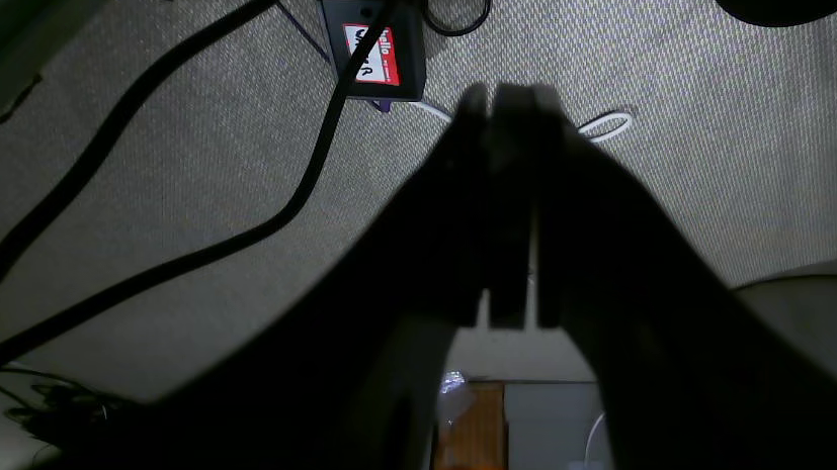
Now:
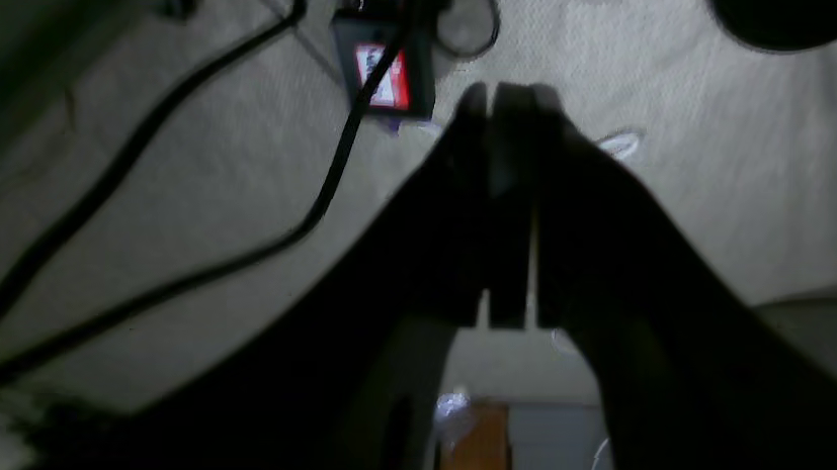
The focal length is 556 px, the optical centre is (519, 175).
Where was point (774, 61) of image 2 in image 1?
[768, 35]
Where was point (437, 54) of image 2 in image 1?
[427, 30]
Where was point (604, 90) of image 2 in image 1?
[597, 67]
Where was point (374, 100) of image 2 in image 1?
[362, 77]
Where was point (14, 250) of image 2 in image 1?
[0, 233]
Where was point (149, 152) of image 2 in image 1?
[134, 132]
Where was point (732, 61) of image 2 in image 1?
[726, 35]
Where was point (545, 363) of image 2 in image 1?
[540, 343]
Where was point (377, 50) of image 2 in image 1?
[364, 26]
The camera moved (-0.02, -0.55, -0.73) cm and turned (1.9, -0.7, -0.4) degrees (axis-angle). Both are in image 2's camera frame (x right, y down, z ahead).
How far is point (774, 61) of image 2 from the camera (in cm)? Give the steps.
In image 1: (768, 35)
Lens distortion: small
Corrected for the turn = (768, 35) rotated by (-1.9, 0.7, 0.4) degrees = (775, 55)
Parallax in y = 55 - 61 = -6 px, too small to triangulate
Depth by eye ≈ 69.2 cm
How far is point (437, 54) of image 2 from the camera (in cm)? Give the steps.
In image 1: (427, 30)
Lens distortion: small
Corrected for the turn = (427, 30) rotated by (-1.9, 0.7, 0.4) degrees = (436, 49)
Parallax in y = 49 - 54 = -5 px, too small to triangulate
Depth by eye ≈ 68.1 cm
